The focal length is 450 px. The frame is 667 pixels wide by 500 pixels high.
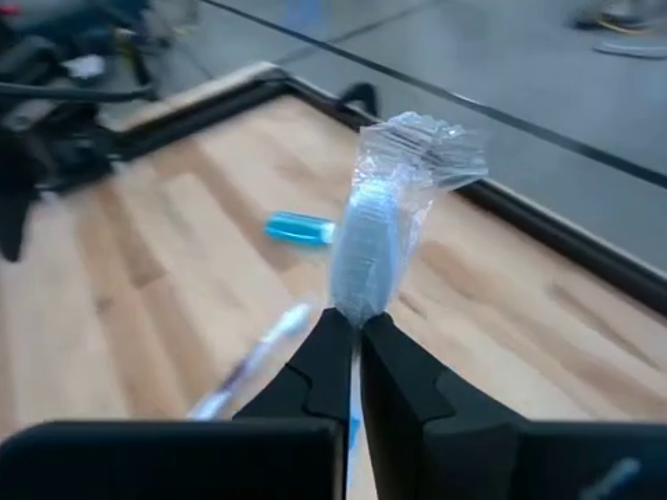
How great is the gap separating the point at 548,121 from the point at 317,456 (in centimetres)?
256.3

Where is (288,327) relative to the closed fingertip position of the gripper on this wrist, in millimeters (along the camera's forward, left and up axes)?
(295, 46, -50)

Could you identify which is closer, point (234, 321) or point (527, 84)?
point (234, 321)

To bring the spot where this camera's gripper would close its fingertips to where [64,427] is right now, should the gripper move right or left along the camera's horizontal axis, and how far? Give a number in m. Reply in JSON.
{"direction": "left", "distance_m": 0.026}

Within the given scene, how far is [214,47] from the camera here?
3741mm

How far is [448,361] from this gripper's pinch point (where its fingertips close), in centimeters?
28.3

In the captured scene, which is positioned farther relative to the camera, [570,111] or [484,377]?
[570,111]

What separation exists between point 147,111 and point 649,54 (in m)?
2.929

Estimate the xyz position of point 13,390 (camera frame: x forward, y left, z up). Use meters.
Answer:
(0.398, 0.296, -0.130)

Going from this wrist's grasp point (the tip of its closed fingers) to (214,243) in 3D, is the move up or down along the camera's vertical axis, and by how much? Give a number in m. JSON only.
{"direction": "up", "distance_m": 0.026}

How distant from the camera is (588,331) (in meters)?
0.374

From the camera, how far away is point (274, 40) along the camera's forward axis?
12.106 ft

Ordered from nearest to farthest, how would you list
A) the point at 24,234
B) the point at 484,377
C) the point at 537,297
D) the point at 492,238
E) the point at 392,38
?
the point at 24,234, the point at 484,377, the point at 537,297, the point at 492,238, the point at 392,38

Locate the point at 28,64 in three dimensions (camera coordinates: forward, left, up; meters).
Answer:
(0.250, 0.176, 0.107)

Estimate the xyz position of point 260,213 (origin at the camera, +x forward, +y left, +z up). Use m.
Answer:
(0.546, 0.089, 0.045)

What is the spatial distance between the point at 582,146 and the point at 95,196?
6.854ft

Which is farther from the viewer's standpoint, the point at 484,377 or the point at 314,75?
the point at 314,75

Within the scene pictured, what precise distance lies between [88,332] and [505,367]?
38.9 cm

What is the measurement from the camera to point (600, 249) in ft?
1.361

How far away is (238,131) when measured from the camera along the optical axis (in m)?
0.711

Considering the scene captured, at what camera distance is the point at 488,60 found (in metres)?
2.881

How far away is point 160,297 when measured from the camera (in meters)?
0.462

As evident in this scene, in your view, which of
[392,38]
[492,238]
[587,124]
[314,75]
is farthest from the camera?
[392,38]

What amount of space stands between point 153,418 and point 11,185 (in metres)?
0.213

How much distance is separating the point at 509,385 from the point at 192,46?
419.8 cm

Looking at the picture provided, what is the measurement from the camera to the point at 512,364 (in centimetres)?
36.1

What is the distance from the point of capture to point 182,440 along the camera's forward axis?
0.113 ft
